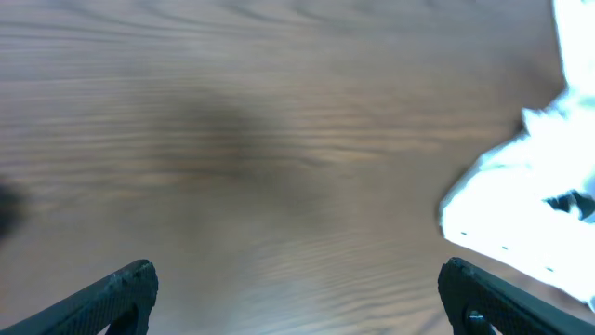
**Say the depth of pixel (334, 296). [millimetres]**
Maybe 299 mm.

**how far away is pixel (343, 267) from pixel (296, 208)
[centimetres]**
approx 7.8 cm

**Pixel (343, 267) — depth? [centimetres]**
Approximately 31.2 cm.

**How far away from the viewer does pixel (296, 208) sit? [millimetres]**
It's 323 mm away.

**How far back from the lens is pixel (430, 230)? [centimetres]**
It's about 35.1 cm away.

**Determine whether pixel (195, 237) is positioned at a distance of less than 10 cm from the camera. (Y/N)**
N

